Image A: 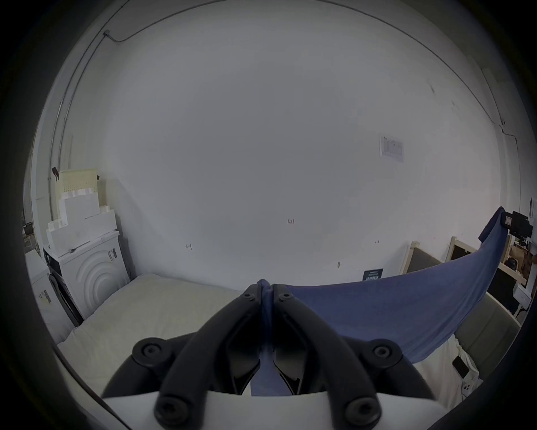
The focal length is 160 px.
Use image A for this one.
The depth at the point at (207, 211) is 35.4 in.
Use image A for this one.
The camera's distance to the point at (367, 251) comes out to 36.6 in.
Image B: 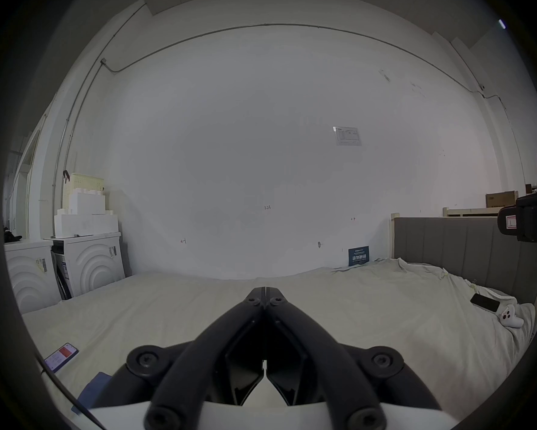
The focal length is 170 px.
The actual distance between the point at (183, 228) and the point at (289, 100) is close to 50.8 in.
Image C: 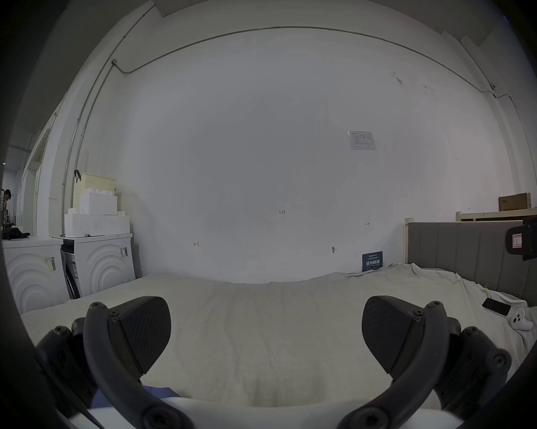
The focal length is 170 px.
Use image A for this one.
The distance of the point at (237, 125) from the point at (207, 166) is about 11.3 in.
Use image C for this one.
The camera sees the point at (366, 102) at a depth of 44.9 in.
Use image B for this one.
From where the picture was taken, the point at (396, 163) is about 45.2 in away.
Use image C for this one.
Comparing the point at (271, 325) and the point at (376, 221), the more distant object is the point at (376, 221).
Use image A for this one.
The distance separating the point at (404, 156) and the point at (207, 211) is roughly 52.8 in.
